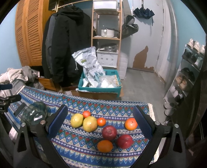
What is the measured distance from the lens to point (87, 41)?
28.20 inches

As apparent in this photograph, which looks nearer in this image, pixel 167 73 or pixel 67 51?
pixel 67 51

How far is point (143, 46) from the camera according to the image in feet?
4.245

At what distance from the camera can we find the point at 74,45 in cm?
61.1

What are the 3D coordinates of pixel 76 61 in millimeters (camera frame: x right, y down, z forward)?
(-188, -175, 606)

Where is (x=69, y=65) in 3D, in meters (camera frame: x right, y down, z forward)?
(-0.304, -0.182, 0.730)

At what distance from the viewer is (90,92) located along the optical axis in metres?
0.635

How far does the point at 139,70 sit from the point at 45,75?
172.9cm

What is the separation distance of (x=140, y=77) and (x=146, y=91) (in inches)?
15.67

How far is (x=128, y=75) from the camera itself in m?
1.434

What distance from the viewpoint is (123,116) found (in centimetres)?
40.3

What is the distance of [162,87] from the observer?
1.139m

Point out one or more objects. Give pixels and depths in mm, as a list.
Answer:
- bowl (34, 114): 367 mm

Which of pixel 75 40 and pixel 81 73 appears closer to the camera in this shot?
pixel 75 40

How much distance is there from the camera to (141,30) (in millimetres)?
1102

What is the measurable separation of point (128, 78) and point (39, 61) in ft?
4.598

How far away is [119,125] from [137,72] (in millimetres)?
1431

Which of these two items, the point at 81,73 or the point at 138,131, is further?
the point at 81,73
